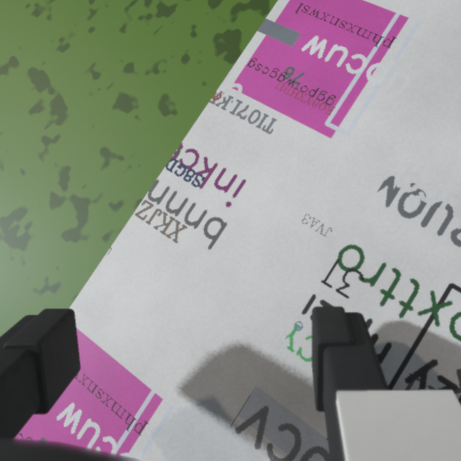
To touch the sheet of paper seen at (x=382, y=210), the robot must shift its gripper 6 cm right, 3 cm up and 2 cm forward.
The distance separating the spot at (x=235, y=350) from the fingertips is 2 cm.
Right now, the spot at (x=430, y=192) is 8 cm from the gripper tips.
Distance from the claw tips to the spot at (x=212, y=216) is estimated at 4 cm.
